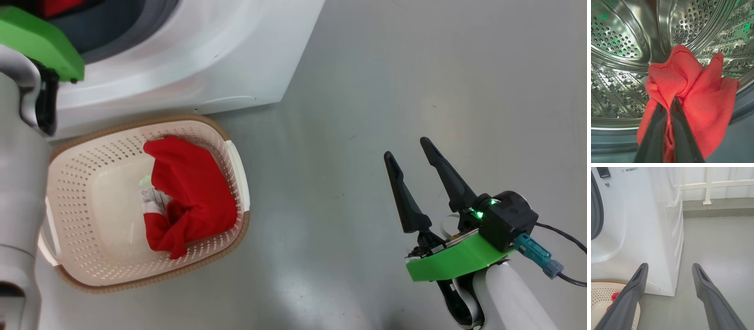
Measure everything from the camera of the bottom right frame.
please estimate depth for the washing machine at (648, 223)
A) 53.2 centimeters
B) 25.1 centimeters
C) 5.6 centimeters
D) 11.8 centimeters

B

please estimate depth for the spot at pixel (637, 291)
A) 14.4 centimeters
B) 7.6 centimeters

B

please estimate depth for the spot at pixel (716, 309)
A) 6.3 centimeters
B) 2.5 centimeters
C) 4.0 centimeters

A

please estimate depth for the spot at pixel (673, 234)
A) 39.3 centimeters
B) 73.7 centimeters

A

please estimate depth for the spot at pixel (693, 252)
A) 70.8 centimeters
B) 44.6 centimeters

A

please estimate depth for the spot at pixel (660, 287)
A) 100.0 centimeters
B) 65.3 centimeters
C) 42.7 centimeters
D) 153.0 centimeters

C

